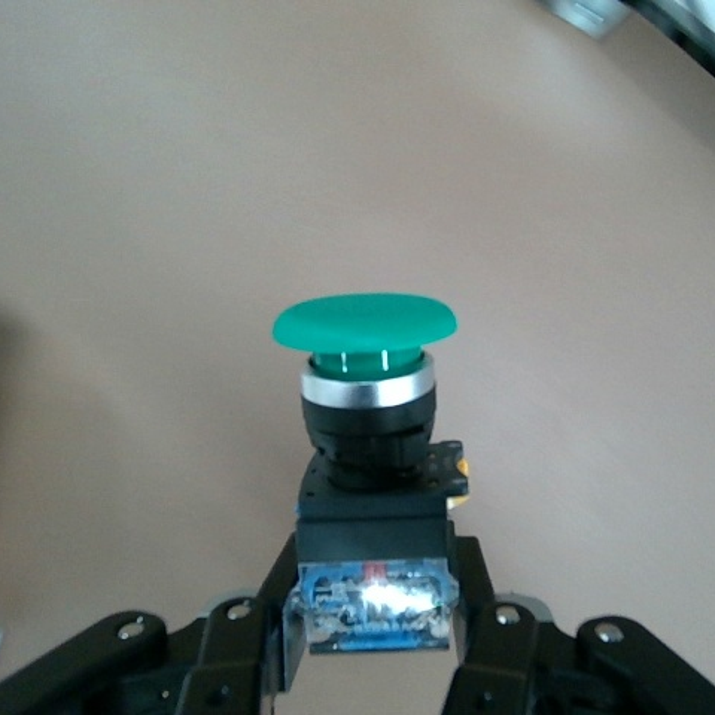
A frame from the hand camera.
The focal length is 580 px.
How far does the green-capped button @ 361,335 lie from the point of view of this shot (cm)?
11.4 cm
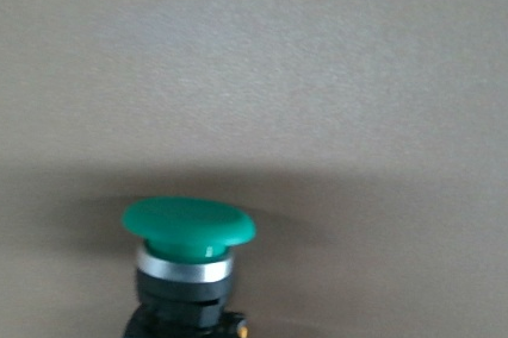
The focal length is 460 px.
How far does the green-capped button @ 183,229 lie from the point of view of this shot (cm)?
13.0 cm
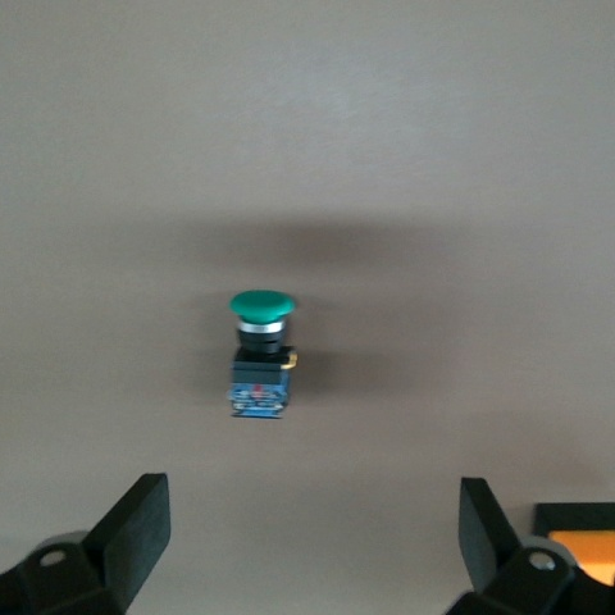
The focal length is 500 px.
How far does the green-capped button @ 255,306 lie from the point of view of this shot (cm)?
30.2 cm
